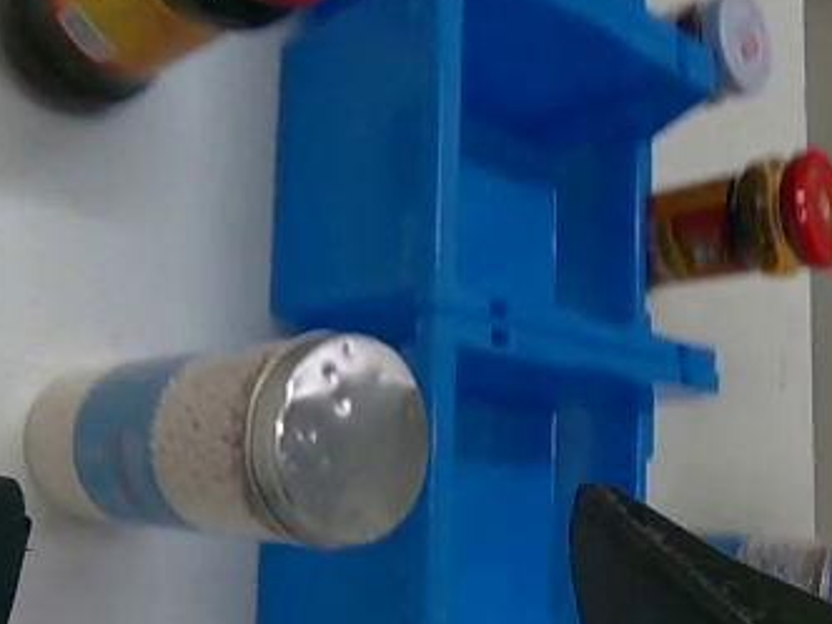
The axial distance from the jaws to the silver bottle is 2.9 in.
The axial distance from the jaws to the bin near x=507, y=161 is 14.5 in.
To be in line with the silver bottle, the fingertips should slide 0.8 in to the left.
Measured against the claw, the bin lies right.
